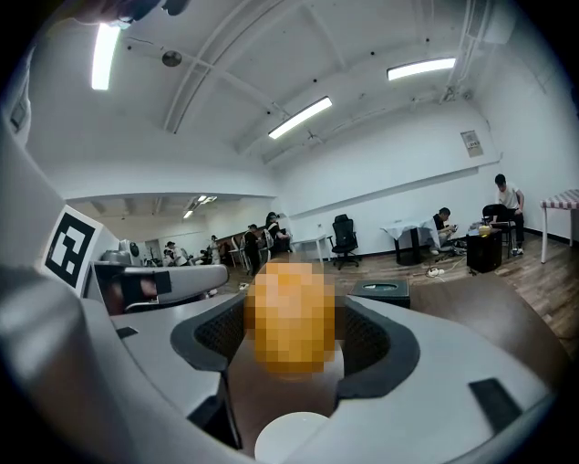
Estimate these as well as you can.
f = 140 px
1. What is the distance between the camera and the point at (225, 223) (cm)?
693.5 cm
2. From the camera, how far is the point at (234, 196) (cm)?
336.3 cm
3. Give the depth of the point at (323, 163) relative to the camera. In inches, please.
140.2 in
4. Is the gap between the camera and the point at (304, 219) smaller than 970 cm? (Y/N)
Y
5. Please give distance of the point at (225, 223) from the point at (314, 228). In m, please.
4.995 m
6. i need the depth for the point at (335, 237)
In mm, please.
3781 mm
